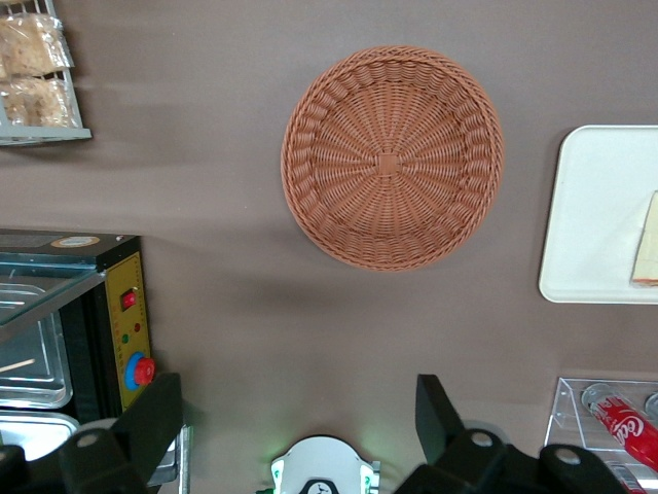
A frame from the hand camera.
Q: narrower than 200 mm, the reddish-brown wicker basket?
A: no
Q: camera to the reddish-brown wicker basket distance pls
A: 563 mm
